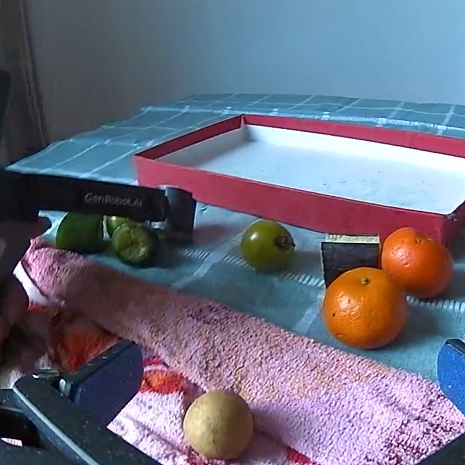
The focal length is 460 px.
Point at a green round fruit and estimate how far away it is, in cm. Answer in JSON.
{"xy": [266, 242], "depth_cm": 29.2}
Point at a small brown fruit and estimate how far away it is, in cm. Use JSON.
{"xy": [219, 422], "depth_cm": 16.6}
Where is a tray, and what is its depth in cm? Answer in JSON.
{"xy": [335, 177], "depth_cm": 45.0}
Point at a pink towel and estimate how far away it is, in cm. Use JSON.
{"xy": [328, 409], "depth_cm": 18.6}
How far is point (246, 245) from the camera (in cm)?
29.8
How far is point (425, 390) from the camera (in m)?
0.187
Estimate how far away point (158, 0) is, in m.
1.025
